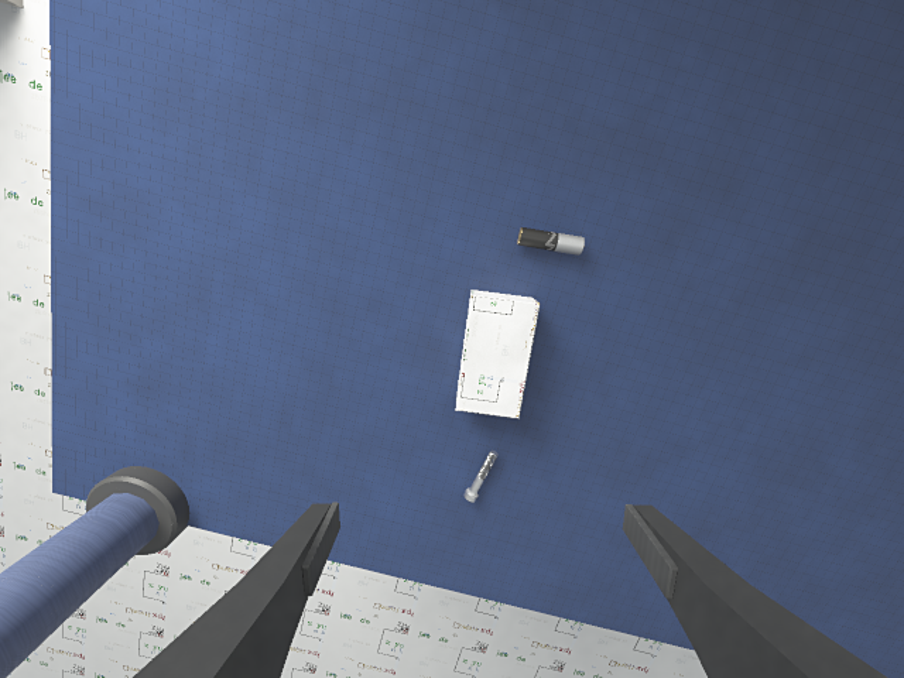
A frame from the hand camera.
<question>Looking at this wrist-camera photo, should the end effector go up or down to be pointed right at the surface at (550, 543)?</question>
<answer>down</answer>
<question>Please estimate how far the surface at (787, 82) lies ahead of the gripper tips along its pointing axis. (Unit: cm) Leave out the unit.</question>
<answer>20.2</answer>
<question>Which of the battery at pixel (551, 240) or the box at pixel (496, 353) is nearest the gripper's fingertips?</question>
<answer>box</answer>
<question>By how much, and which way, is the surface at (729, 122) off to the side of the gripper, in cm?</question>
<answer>right by 19.9</answer>
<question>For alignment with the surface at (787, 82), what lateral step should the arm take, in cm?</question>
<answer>right by 23.5</answer>
